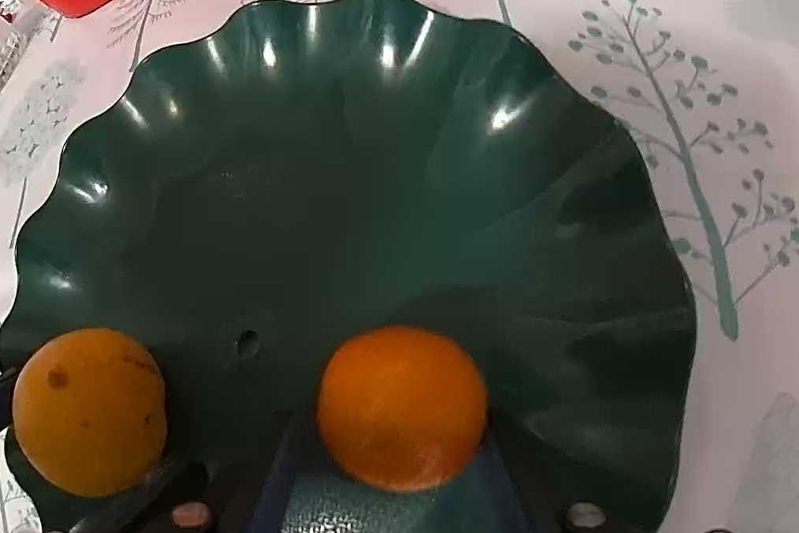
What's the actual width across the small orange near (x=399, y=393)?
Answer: I'd estimate 0.038 m.
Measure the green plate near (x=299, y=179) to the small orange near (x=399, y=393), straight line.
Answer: Around 0.085 m, point to point.
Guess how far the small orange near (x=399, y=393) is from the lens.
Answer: The depth is 0.100 m.
